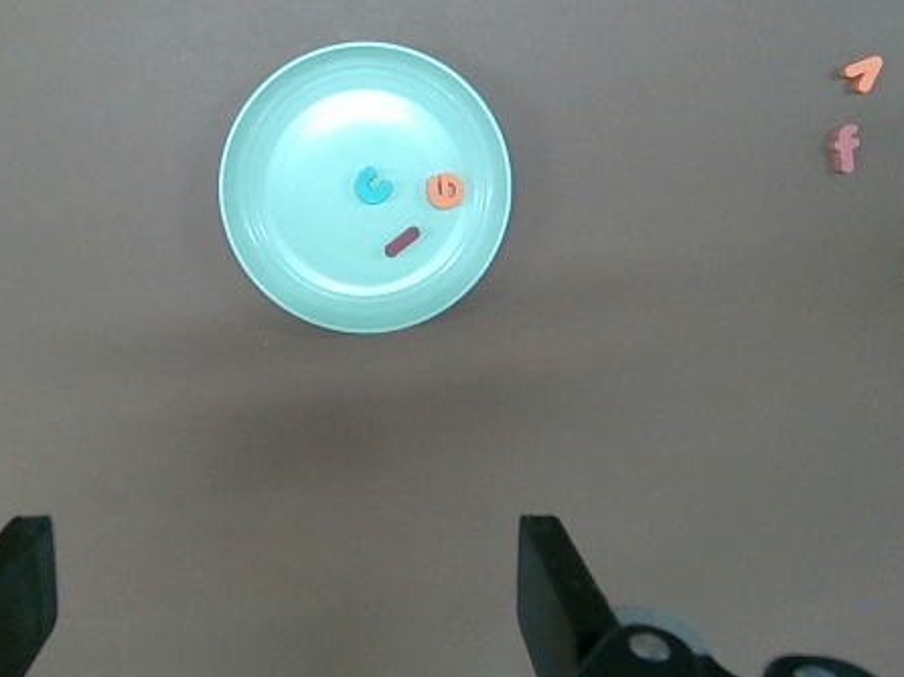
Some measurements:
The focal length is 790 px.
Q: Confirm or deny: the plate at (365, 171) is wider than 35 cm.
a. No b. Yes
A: a.
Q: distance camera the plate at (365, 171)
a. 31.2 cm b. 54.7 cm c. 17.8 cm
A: b.
